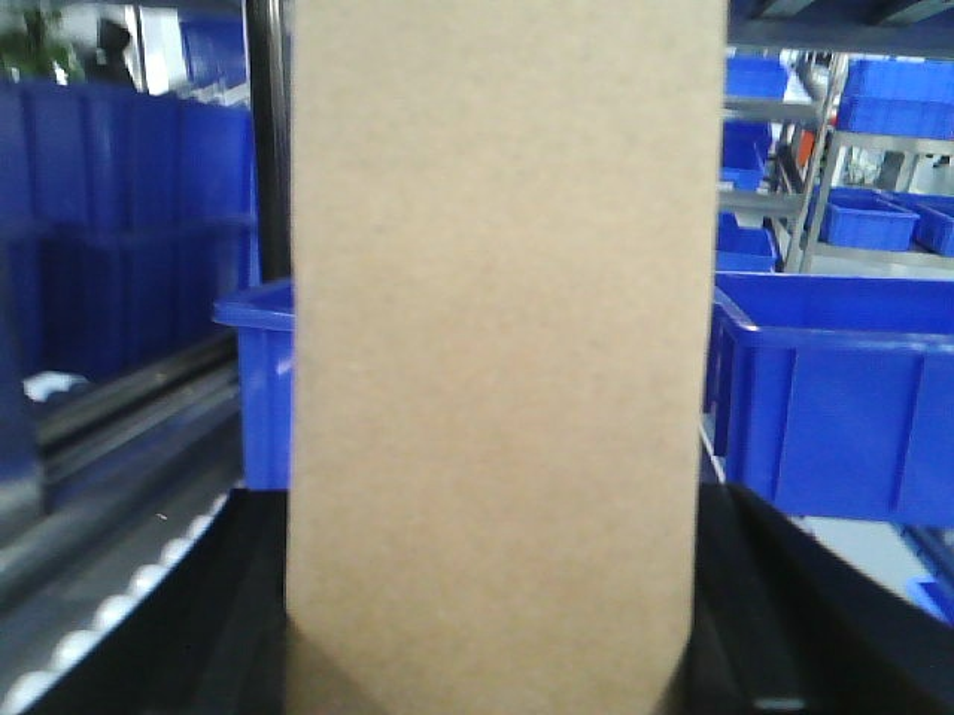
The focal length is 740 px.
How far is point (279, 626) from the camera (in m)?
0.086
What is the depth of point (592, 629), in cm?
8.8
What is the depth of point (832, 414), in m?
0.612
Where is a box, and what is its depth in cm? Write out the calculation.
Location: (494, 341)
Opposite edges: (295, 355), (703, 359)
Size in pixels = √((703 − 295)² + (359 − 355)²) = 408 px
Physical size ≈ 4.7 cm
Distance = focal length × physical size / size in pixels = 740 × 4.7 / 408 = 8.5 cm
